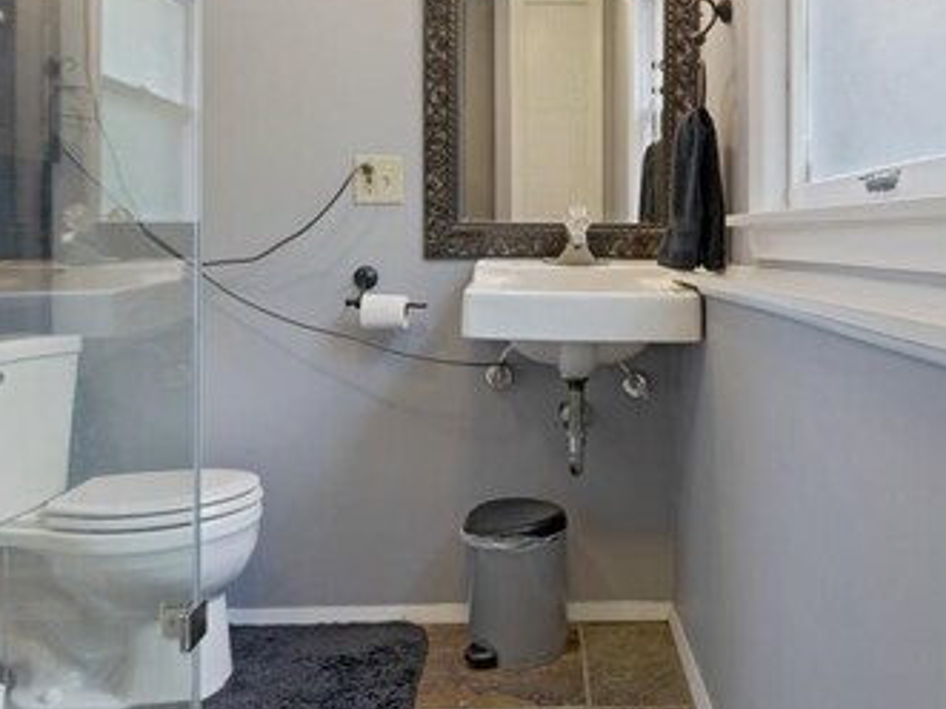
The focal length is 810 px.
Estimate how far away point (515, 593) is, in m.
1.862
